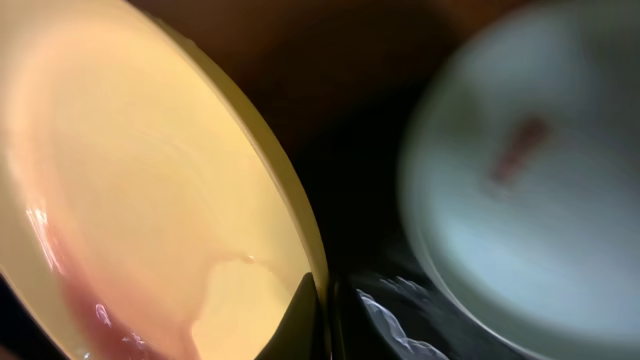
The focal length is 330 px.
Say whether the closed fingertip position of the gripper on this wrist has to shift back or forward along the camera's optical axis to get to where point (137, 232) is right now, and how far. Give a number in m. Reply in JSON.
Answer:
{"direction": "forward", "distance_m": 0.025}

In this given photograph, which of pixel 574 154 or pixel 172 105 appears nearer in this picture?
pixel 172 105

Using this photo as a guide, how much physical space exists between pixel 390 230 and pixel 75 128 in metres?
0.174

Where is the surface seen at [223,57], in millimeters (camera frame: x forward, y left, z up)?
(287, 83, 108)

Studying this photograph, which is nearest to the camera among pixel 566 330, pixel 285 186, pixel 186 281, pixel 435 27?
pixel 285 186

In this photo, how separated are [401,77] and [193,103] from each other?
170 mm

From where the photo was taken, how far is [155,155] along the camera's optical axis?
10.8cm

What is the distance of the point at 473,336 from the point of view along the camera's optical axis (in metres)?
0.192

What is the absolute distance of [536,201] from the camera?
0.178m

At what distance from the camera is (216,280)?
0.115 m

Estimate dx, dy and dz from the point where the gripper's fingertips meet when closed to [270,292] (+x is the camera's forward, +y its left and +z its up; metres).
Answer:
(0.016, 0.016, -0.004)

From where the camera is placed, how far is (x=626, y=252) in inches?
6.31

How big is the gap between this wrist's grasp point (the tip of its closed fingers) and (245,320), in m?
0.038

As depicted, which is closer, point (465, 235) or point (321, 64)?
point (465, 235)

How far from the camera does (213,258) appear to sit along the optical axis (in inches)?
4.46

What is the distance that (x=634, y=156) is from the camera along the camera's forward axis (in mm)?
160

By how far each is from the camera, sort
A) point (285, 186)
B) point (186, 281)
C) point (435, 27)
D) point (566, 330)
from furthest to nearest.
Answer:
point (435, 27), point (566, 330), point (186, 281), point (285, 186)

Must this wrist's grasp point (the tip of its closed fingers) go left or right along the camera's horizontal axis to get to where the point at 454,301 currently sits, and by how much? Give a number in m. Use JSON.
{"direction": "right", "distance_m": 0.082}

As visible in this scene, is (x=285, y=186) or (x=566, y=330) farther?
(x=566, y=330)

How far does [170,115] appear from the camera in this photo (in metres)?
0.101

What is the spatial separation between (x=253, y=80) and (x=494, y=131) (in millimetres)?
187

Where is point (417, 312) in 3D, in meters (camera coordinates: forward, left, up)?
(0.204, -0.063, -0.085)

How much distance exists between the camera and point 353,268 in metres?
0.221

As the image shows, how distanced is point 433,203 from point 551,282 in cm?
7.4

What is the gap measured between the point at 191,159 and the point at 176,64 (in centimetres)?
2.9

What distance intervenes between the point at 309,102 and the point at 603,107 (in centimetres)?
17.8

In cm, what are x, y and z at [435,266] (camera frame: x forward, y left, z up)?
(19.8, -7.2, -5.4)
